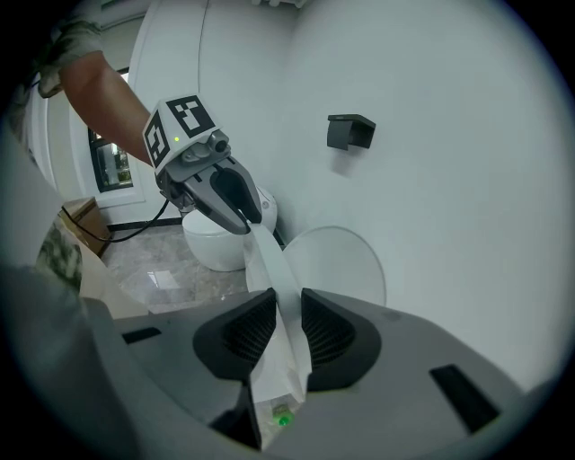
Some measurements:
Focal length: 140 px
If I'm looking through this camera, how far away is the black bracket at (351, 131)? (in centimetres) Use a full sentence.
The camera sees the black bracket at (351, 131) at a depth of 46.7 cm.

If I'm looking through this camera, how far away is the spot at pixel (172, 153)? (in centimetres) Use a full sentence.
The camera sees the spot at pixel (172, 153) at a depth of 11.7 cm.

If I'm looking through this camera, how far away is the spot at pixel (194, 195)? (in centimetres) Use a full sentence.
The camera sees the spot at pixel (194, 195) at a depth of 15.0 cm.

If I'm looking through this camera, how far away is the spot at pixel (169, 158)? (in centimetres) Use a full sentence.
The camera sees the spot at pixel (169, 158) at a depth of 12.2 cm.

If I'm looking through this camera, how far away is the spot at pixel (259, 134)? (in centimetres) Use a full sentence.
The camera sees the spot at pixel (259, 134) at a depth of 126.3 cm.

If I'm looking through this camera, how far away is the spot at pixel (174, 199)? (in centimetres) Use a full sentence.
The camera sees the spot at pixel (174, 199) at a depth of 17.7 cm.

